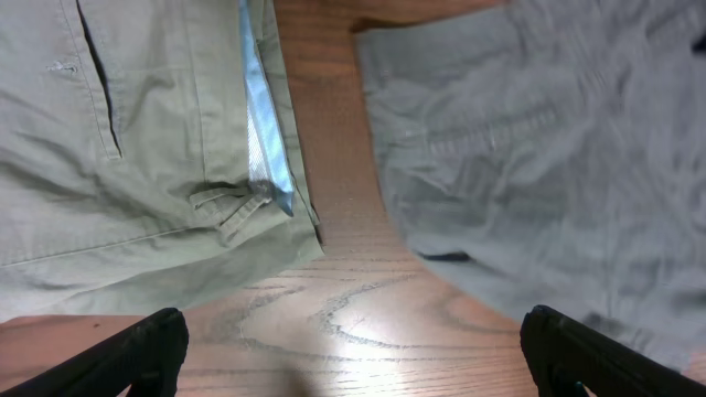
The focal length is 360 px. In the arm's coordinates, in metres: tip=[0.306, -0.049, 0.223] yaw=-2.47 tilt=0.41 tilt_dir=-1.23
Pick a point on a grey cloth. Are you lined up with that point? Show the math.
Grey cloth: pixel (535, 95)
Going straight down, the gripper lands at: (318, 217)
Error right in the picture ≈ 0.206 m
Error up in the picture ≈ 0.115 m
Picture right, in the arm's axes = (cos(yaw), sin(yaw)) = (cos(-2.47), sin(-2.47)) = (-0.783, -0.622)
Picture up, in the arm's axes = (-sin(yaw), cos(yaw)) = (0.622, -0.783)
Move = error right · picture right + error up · picture up = 0.206 · (-0.783, -0.622) + 0.115 · (0.622, -0.783) = (-0.090, -0.218) m
Target = tip + move = (0.306, -0.049) + (-0.090, -0.218) = (0.216, -0.267) m
Distance to move = √((-0.090)² + (-0.218)²) = 0.236 m
Lined up (within 0.02 m)? 0.236 ≥ 0.02, so no
